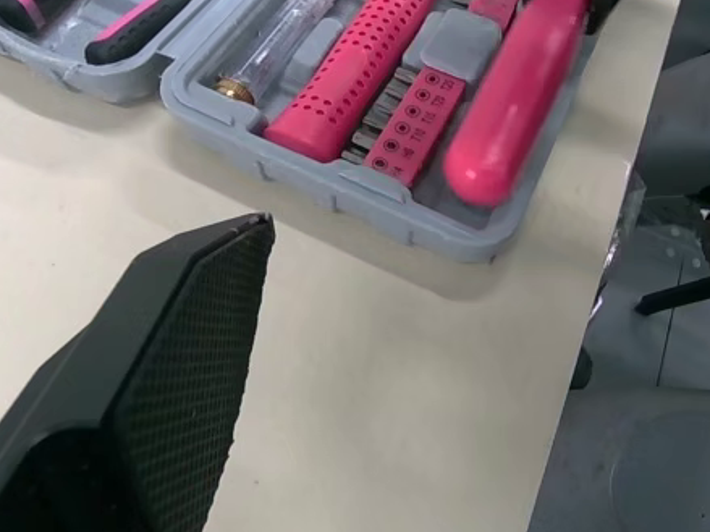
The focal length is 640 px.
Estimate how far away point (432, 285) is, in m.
0.189
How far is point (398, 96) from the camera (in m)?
0.214
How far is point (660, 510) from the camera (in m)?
0.235
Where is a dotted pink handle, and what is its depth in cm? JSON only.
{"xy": [322, 115], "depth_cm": 19.8}
